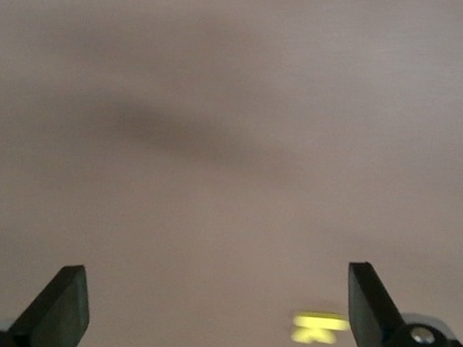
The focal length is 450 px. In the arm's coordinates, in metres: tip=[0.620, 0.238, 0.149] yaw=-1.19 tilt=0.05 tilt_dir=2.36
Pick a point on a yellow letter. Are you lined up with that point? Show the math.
Yellow letter: at (320, 328)
Going straight down, the gripper lands at: (239, 163)
Gap right in the image ≈ 0.058 m
Gap up in the image ≈ -0.129 m
Image right, in the arm's axes = (cos(yaw), sin(yaw)) = (cos(-1.19), sin(-1.19)) = (0.372, -0.928)
Image up, in the arm's axes = (-sin(yaw), cos(yaw)) = (0.928, 0.372)
Move = gap right * image right + gap up * image up = 0.058 * (0.372, -0.928) + (-0.129) * (0.928, 0.372) = (-0.098, -0.102) m
Target = tip + move = (0.620, 0.238) + (-0.098, -0.102) = (0.522, 0.136) m
Distance to move = sqrt((-0.098)^2 + (-0.102)^2) = 0.141 m
Lined up (within 0.02 m)? 0.141 >= 0.02, so no
